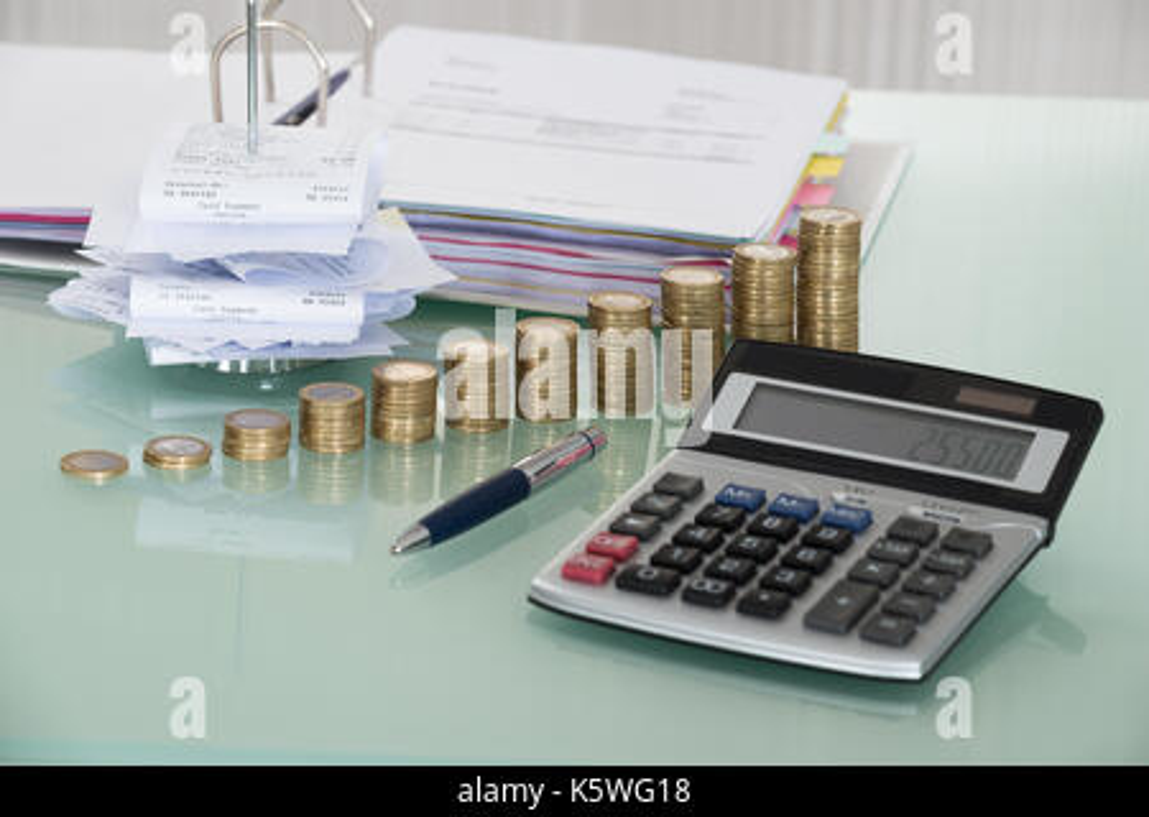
To grasp the ballpoint pen at [501, 491], the gripper must open about 0.011 m.
In the real world, the longest dimension of the calculator is about 0.177 m.
End to end, the calculator keypad spans about 0.110 m.
Between the calculator and the receipt at [259, 177], the more distant from the lens is the receipt.
